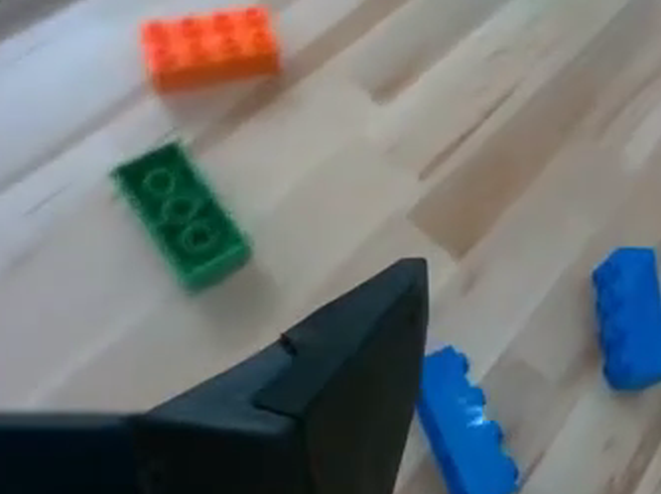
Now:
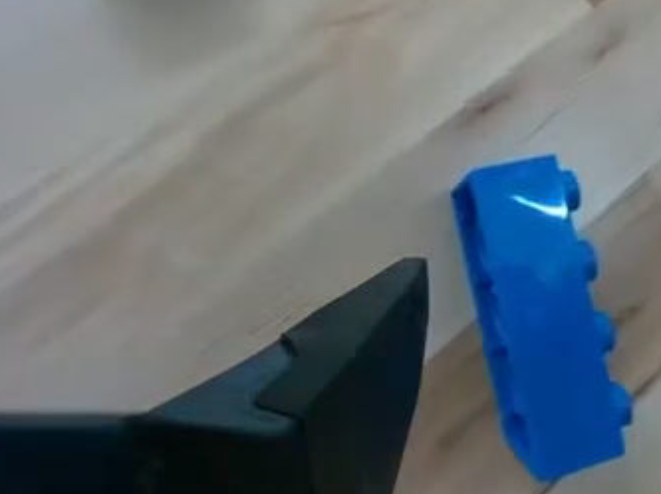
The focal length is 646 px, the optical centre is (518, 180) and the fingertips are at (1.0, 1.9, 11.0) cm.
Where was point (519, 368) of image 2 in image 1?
[459, 465]
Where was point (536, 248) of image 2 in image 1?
[452, 391]
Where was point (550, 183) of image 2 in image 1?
[452, 360]
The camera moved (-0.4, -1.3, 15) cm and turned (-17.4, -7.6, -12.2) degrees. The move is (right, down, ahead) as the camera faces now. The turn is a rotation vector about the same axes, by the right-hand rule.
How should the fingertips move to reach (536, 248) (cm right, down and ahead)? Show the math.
Same point in image 1: (452, 391)
Lens distortion: small
Corrected for the turn = (452, 391) rotated by (17.4, 7.6, 12.2) degrees = (519, 180)
Disparity in y = 180 - 248 = -68 px
Pixels from centre = 180 - 180 = 0 px
Depth = (focal length * move down - pixels from centre * move ahead) / disparity = (646 * (-1.3) - 0 * 15) / (-68) = (-839.8 - 0) / (-68) = -839.8 / (-68) = 12.3 cm
Right of the camera = (x - centre x) * depth / focal length = (536 - 518) * 12.3 / 646 = 0.3 cm
Down from the camera = (y - centre y) * depth / focal length = (248 - 180) * 12.3 / 646 = 1.3 cm
Offset = (right, down, depth) - fingertips = (0.3, 1.3, 12.3) - (1.0, 1.9, 11.0) = (-0.7, -0.6, 1.3) cm
Between the fingers? no
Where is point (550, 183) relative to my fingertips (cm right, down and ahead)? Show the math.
Same point in image 1: (452, 360)
Lens distortion: small
Corrected for the turn = (452, 360) rotated by (17.4, 7.6, 12.2) degrees = (524, 152)
Disparity in y = 152 - 183 = -31 px
Pixels from centre = 152 - 180 = -28 px
Depth = (focal length * move down - pixels from centre * move ahead) / disparity = (646 * (-1.3) - (-28) * 15) / (-31) = (-839.8 - (-420)) / (-31) = -419.8 / (-31) = 13.5 cm
Right of the camera = (x - centre x) * depth / focal length = (550 - 518) * 13.5 / 646 = 0.7 cm
Down from the camera = (y - centre y) * depth / focal length = (183 - 180) * 13.5 / 646 = 0.1 cm
Offset = (right, down, depth) - fingertips = (0.7, 0.1, 13.5) - (1.0, 1.9, 11.0) = (-0.3, -1.8, 2.5) cm
Between the fingers? no
